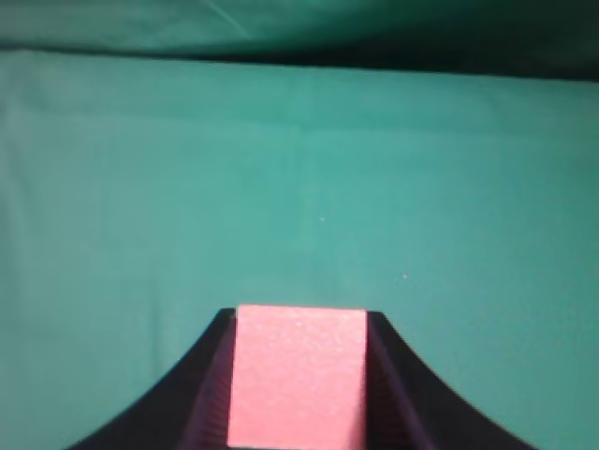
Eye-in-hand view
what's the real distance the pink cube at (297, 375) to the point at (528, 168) 0.266 metres
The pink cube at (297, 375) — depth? 0.106 metres
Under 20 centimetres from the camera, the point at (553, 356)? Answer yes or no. No
